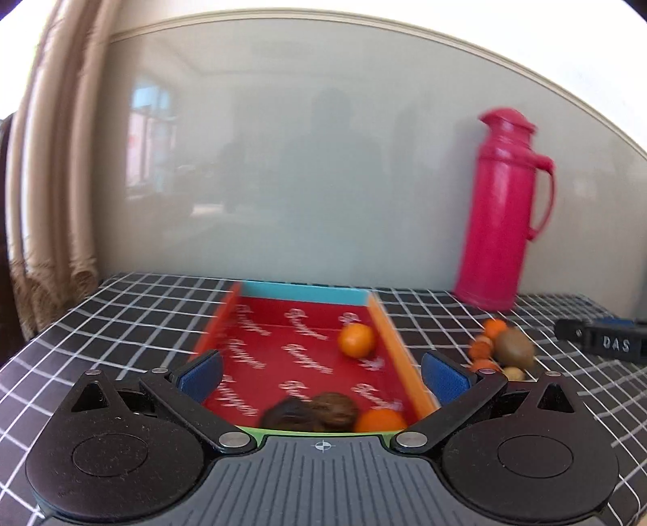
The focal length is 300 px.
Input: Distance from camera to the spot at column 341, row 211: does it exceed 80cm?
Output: No
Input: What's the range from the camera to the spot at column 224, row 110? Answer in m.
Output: It's 0.477m away.
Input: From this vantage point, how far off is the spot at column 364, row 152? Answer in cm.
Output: The spot at column 364, row 152 sits about 52.1cm away.
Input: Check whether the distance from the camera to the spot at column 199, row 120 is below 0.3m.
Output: No
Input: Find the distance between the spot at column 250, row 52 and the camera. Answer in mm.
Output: 443mm.
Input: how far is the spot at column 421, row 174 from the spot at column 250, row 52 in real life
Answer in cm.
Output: I'd say 41.1cm.
